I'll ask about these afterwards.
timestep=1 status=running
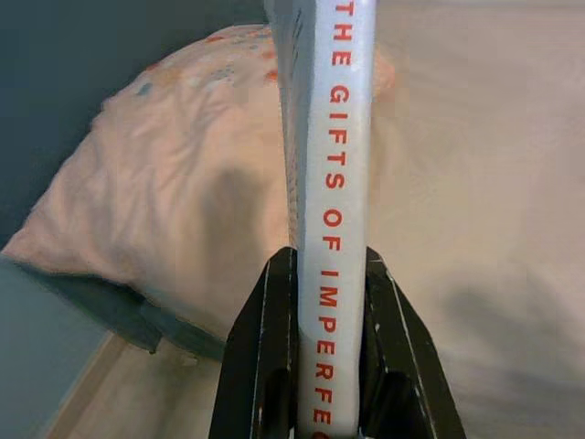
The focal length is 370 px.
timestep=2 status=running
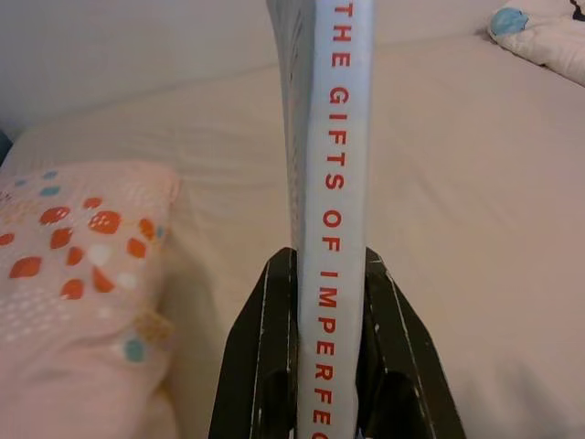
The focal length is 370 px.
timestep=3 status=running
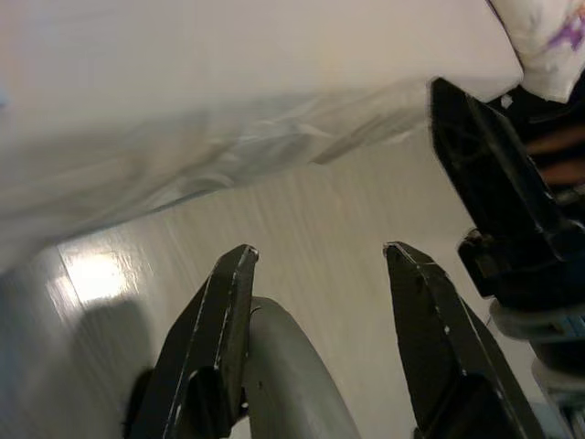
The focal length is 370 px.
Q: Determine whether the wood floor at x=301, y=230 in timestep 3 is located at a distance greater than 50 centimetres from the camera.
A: Yes.
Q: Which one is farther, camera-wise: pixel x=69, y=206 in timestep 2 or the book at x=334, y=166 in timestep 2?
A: Pixel x=69, y=206 in timestep 2, by depth.
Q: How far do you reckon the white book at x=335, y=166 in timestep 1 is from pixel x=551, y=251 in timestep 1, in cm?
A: 46.4 centimetres
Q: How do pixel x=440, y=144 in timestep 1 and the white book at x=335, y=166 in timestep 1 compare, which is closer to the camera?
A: I'd say the white book at x=335, y=166 in timestep 1.
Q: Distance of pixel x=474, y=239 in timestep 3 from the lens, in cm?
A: Around 14.5 centimetres.
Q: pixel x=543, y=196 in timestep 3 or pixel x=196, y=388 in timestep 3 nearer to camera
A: Pixel x=196, y=388 in timestep 3 is closer to the camera.
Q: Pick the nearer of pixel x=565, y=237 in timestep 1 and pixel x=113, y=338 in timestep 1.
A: Pixel x=565, y=237 in timestep 1 is nearer the lens.
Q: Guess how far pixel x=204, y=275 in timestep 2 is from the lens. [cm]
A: I'd estimate 51.3 centimetres.
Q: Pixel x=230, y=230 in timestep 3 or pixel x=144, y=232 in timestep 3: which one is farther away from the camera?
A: Pixel x=230, y=230 in timestep 3 sits farther back.
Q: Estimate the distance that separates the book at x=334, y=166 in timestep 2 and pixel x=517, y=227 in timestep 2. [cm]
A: Approximately 54.2 centimetres.
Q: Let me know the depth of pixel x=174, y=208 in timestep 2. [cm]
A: Estimated at 60.4 centimetres.
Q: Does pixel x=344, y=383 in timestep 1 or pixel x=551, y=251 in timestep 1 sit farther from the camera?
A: Pixel x=551, y=251 in timestep 1 lies farther out.
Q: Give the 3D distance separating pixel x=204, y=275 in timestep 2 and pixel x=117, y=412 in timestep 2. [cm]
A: Somewhere around 20.9 centimetres.
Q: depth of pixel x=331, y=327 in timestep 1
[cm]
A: Roughly 6.8 centimetres.
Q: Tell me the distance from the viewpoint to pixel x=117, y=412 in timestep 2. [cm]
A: About 33.0 centimetres from the camera.
